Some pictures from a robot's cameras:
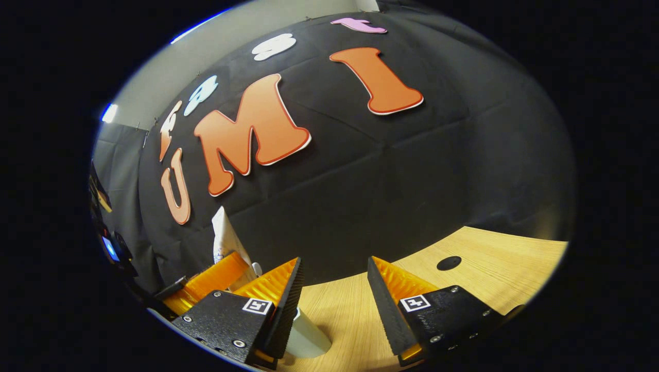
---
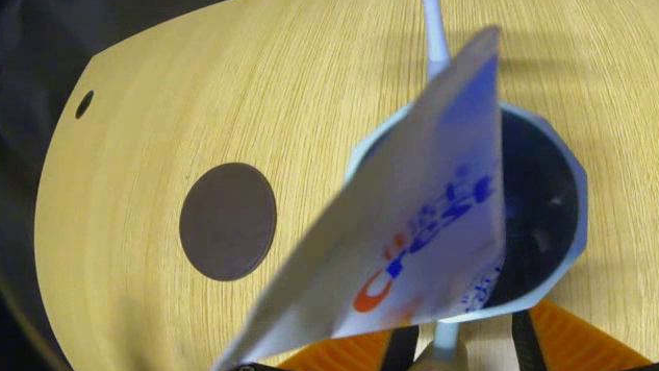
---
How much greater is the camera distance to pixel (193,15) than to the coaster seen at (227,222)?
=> 16.2 centimeters
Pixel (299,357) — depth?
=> 10.4 centimeters
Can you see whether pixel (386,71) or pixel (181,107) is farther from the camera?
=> Pixel (181,107)
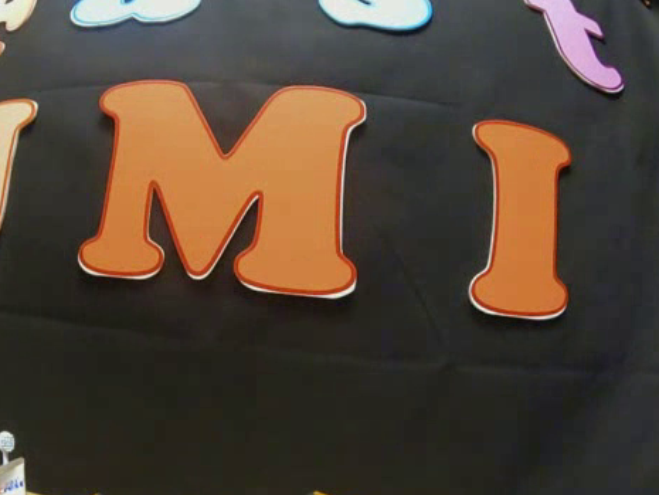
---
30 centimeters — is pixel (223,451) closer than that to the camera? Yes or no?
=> No
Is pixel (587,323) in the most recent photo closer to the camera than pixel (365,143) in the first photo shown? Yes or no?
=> No
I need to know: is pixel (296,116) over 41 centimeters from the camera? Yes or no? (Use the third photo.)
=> Yes
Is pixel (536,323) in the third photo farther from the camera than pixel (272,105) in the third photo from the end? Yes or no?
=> Yes
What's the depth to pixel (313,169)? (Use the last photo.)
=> 59.1 centimeters
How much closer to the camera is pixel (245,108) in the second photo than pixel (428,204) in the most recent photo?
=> 32.3 centimeters
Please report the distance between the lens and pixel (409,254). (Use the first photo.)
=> 37.0 centimeters
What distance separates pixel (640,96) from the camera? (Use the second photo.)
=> 15.7 centimeters
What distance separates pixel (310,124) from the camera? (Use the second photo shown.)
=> 24.7 centimeters
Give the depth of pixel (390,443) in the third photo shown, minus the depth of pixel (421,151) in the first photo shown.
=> 21.8 centimeters
